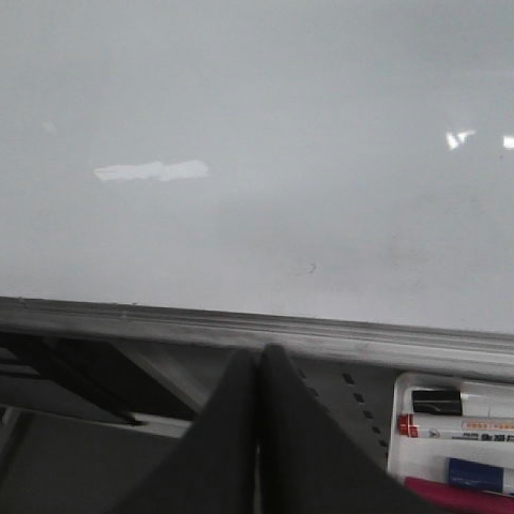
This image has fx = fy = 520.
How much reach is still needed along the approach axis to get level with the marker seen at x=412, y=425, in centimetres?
Roughly 18.3 centimetres.
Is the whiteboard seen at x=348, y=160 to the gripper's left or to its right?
right
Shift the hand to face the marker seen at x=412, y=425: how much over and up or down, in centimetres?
It needs 10.3 centimetres right and 16.1 centimetres down.
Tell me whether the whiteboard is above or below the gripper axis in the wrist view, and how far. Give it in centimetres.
Shift 2.8 centimetres up to line up.
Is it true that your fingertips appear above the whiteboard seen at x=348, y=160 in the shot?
No.
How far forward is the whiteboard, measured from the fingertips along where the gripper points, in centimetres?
Approximately 11.5 centimetres.
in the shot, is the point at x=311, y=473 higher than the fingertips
No.
